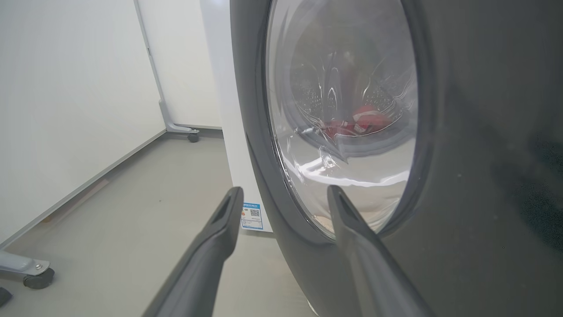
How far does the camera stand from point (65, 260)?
1.524ft

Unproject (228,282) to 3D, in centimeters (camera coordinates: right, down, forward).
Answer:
(-13.0, 27.8, 51.8)

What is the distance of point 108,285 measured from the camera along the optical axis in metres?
0.451

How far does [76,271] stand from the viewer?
45.4 centimetres

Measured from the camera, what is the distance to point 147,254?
0.525 meters

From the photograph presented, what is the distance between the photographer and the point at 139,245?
53.9 cm

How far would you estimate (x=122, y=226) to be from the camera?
56.7 centimetres

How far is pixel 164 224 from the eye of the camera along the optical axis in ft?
1.974

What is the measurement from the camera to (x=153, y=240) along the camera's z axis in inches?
22.02

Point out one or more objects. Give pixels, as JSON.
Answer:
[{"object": "small blue sticker", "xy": [252, 215]}]

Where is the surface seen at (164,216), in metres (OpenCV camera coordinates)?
(-0.344, 0.141, 0.623)
